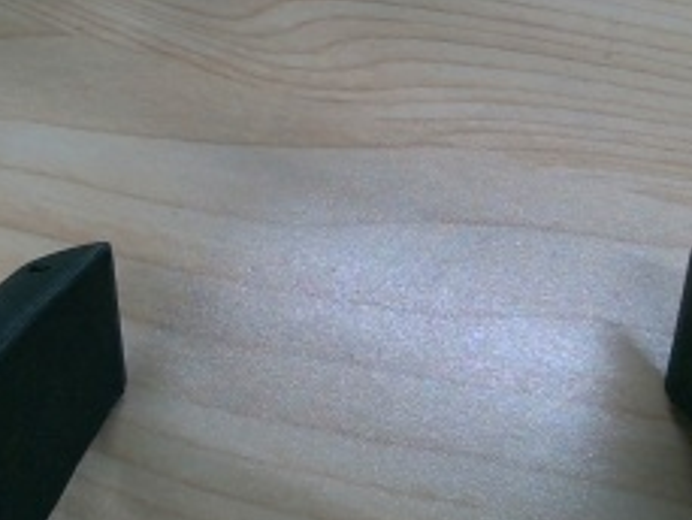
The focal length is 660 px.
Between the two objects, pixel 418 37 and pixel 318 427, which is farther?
pixel 418 37

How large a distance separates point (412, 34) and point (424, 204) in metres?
0.025

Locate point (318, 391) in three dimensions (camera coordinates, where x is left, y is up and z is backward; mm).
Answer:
(3, -12, -62)

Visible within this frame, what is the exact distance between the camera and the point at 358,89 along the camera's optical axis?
79 millimetres

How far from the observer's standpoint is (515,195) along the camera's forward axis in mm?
73

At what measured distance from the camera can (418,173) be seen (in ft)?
0.241

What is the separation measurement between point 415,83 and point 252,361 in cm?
3.9

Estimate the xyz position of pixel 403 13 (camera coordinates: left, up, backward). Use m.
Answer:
(-0.008, 0.032, -0.085)

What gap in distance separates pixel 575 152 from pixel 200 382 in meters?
0.049

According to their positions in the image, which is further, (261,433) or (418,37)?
(418,37)

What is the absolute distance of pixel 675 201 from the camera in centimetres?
7.3

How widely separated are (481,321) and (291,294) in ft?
0.063

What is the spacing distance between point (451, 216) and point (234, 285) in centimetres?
2.4

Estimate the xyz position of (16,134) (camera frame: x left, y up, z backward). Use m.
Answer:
(0.038, 0.014, -0.074)

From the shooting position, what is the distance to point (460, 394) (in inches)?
2.46

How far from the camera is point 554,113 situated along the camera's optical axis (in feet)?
0.256

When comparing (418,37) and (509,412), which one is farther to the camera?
(418,37)

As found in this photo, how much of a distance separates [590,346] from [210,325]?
0.123 feet

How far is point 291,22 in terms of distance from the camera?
83mm

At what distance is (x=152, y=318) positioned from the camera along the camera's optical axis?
6.5cm

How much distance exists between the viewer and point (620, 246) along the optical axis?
0.070 metres
